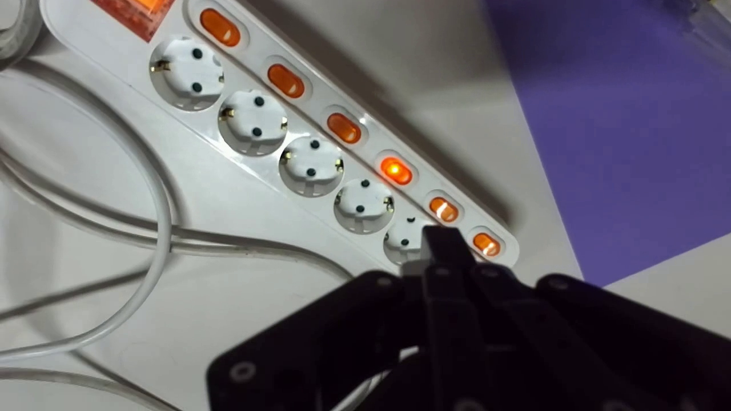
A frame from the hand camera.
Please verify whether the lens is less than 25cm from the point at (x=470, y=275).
Yes.
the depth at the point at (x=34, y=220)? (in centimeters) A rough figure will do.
30cm.
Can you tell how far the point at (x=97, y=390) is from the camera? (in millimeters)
368mm.
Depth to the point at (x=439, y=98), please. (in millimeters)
279mm.
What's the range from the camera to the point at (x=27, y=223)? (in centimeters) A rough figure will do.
30cm.
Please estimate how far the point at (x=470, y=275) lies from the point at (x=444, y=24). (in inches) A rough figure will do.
7in.
